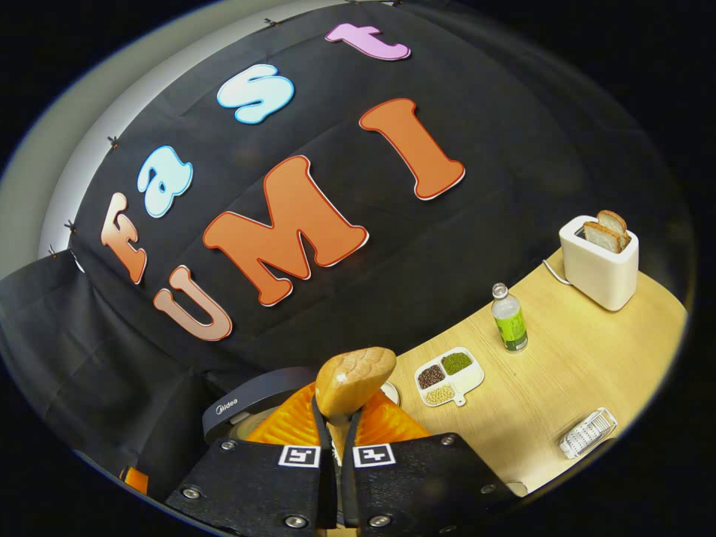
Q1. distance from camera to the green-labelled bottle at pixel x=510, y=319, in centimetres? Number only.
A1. 40.1

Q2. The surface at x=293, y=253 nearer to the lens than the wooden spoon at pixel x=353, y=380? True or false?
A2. false

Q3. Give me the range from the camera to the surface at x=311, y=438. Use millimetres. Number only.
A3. 72

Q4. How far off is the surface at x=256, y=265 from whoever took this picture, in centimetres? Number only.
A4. 60.6

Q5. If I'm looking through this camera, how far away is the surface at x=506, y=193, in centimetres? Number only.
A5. 56.1

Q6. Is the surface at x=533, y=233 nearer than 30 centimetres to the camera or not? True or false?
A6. false

